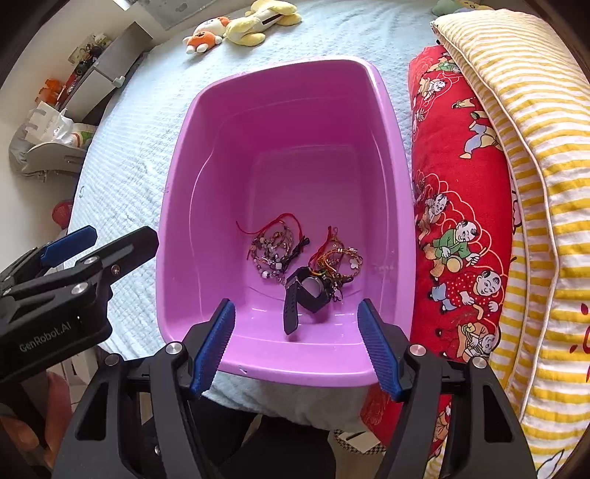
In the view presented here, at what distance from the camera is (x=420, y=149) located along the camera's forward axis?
22.5 cm

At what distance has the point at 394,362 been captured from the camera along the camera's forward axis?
0.239 ft

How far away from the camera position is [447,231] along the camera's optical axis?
0.169 metres

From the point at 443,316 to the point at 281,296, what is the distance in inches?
10.29

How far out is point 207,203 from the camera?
29.4 cm

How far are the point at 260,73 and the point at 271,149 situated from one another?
175mm

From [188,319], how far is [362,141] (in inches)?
13.61

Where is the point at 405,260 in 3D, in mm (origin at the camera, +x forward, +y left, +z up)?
(162, -84, -7)

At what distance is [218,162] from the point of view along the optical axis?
310 mm

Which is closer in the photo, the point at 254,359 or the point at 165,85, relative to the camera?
the point at 254,359

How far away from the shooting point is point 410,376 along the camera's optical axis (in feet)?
0.218

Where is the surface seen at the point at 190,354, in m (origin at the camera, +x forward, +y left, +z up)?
(0.076, 0.042, -0.041)

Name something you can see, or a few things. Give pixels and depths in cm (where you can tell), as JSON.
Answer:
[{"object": "pink plastic tub", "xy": [192, 155], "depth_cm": 25.5}, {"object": "yellow striped blanket", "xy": [535, 147]}, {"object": "red patterned pillow", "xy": [457, 206], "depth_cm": 15.9}, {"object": "black watch", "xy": [308, 293], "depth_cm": 30.1}]

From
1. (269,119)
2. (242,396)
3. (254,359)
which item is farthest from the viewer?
(242,396)

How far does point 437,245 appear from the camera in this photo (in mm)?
178

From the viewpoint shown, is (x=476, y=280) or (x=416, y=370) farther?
(x=476, y=280)

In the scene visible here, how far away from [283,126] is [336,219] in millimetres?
179

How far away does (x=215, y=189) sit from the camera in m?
0.311
